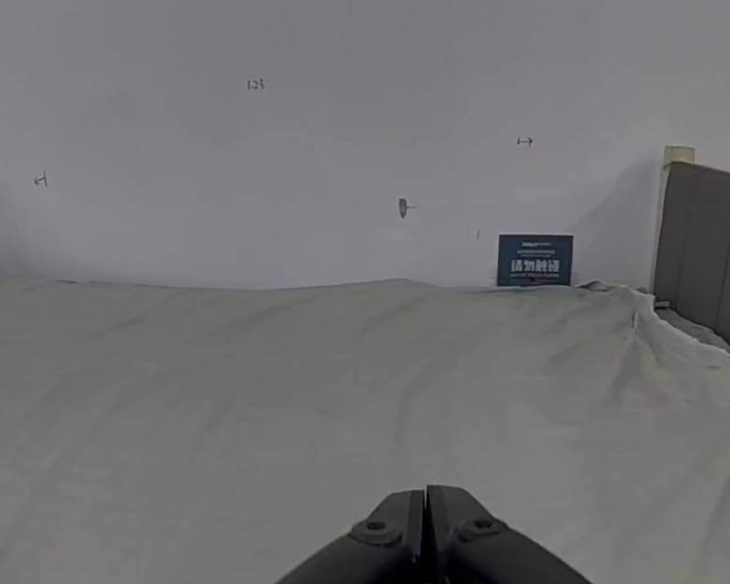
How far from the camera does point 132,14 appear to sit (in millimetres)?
1108

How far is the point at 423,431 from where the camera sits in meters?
0.642

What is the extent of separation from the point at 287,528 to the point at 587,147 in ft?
3.316

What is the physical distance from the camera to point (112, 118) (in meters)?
1.196

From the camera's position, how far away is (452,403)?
2.282 ft

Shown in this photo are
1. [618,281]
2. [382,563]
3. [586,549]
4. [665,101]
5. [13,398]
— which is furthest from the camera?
[618,281]

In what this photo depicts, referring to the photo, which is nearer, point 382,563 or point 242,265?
point 382,563

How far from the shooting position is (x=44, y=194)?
127.9 centimetres

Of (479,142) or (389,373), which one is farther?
(479,142)

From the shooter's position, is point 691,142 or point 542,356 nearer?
point 542,356

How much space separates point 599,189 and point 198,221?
0.959 metres

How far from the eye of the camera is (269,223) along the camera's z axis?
1236 millimetres

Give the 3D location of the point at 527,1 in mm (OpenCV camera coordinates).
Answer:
(345, -642, 1010)

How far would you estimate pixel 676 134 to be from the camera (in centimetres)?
106.0

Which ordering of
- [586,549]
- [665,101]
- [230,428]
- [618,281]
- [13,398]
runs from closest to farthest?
[586,549] → [230,428] → [13,398] → [665,101] → [618,281]

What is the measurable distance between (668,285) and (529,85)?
53.3 cm

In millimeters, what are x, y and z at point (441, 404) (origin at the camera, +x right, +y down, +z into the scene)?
(101, 153, 698)

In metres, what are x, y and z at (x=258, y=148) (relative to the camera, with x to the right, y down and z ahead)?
(-0.251, -0.327, 1.183)

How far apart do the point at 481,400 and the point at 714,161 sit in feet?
2.970

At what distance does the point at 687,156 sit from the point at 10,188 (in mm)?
1747

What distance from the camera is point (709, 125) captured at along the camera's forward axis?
1039 mm

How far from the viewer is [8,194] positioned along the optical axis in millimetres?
1294

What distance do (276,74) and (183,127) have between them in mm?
258
